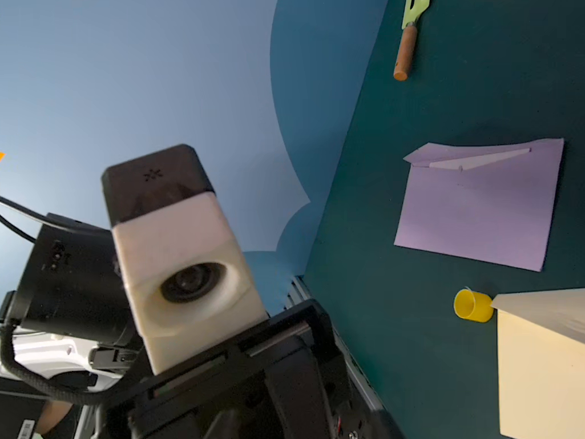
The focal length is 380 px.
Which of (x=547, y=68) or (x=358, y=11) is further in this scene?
(x=358, y=11)

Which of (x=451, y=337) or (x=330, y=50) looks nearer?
(x=451, y=337)

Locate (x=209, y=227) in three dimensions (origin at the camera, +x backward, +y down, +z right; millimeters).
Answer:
(-113, 2, -25)

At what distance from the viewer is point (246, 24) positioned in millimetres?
688

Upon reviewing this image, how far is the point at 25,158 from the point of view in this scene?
660 mm

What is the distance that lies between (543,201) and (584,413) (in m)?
0.156

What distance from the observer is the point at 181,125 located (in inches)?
27.66

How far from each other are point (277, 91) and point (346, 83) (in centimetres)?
13.7

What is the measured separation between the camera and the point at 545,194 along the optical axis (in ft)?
1.097

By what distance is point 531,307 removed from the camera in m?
0.321

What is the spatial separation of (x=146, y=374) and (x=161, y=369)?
0.013 metres

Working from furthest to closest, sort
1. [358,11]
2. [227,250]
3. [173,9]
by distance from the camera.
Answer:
1. [358,11]
2. [173,9]
3. [227,250]

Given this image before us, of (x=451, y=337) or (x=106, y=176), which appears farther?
(x=451, y=337)

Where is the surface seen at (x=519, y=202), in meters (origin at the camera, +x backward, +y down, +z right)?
(-0.359, -0.015, 0.212)

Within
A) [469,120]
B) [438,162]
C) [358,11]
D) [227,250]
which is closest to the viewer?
[227,250]

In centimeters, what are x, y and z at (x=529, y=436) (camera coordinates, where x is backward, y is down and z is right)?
(-30.2, 15.9, 18.7)

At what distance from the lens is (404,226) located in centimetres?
51.3

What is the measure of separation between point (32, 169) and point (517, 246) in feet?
2.414

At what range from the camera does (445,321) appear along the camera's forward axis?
0.412 m

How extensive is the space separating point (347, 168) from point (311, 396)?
0.606m

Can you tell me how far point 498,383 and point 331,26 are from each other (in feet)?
2.023

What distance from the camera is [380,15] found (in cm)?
73.3

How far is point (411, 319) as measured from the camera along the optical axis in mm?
461
